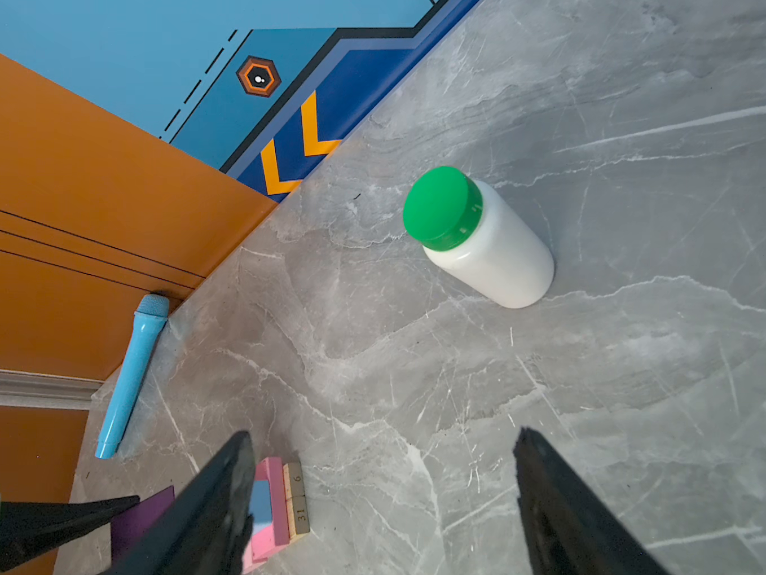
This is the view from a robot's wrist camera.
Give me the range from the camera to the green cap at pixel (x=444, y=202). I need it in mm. 188 millimetres.
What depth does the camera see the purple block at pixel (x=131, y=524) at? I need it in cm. 24.5 centimetres.
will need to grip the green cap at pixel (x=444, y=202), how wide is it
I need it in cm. 4.0 centimetres.
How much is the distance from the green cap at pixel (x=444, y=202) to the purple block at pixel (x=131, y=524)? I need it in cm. 27.7 centimetres.
